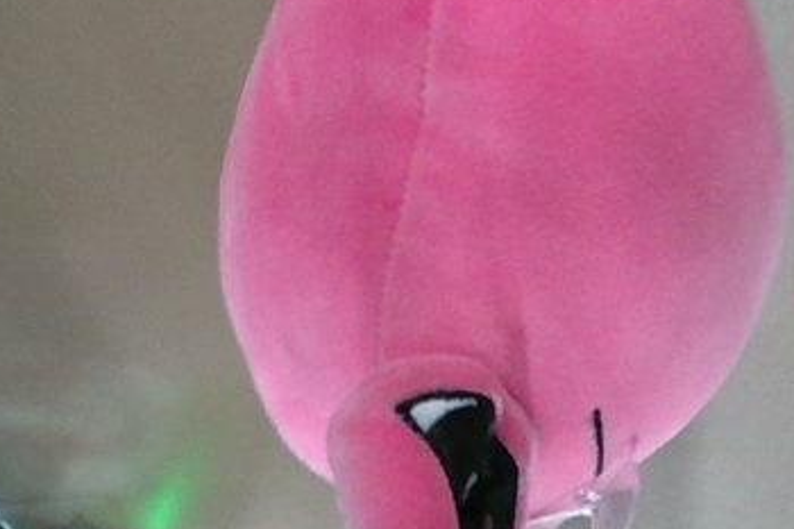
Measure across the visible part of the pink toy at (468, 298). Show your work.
Real span ~ 12.2 cm
Edges: (251, 365), (782, 203)
Apparent span = sqrt((782 - 251)**2 + (365 - 203)**2) = 555 px
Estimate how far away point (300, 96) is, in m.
0.179
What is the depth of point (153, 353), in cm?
80.0
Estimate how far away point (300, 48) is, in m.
0.182
